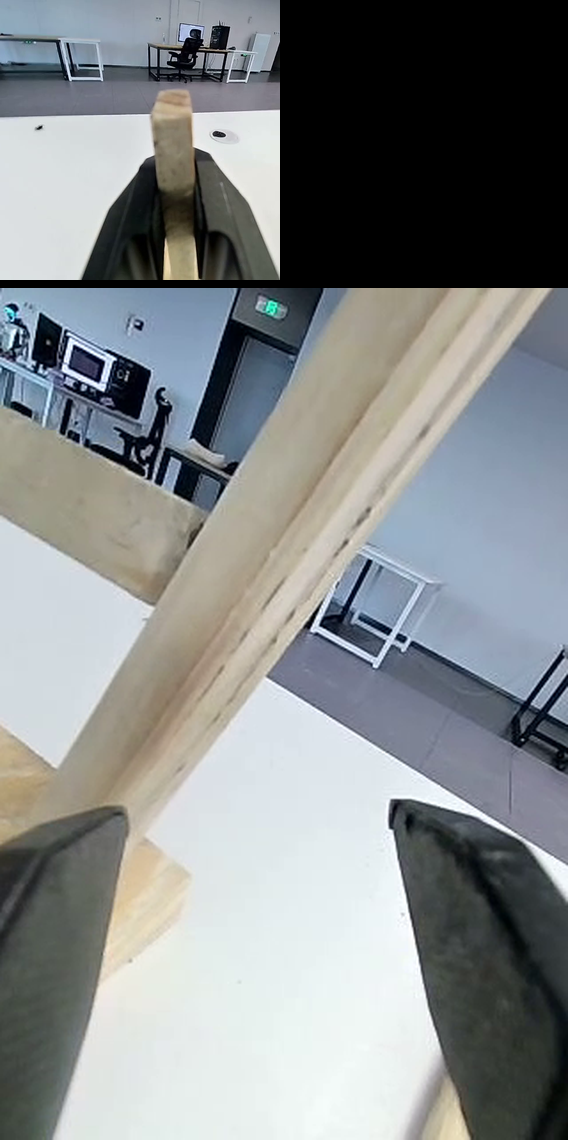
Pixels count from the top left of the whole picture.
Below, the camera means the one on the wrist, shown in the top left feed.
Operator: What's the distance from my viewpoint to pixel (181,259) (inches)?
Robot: 3.0 inches.
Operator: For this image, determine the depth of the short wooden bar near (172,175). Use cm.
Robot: 6.1 centimeters.
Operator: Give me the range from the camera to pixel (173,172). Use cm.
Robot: 6.1 centimeters.
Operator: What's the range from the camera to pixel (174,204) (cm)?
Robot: 6.5 centimeters.
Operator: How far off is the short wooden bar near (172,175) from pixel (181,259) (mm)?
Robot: 45 millimeters.
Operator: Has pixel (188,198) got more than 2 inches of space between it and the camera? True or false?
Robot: True.
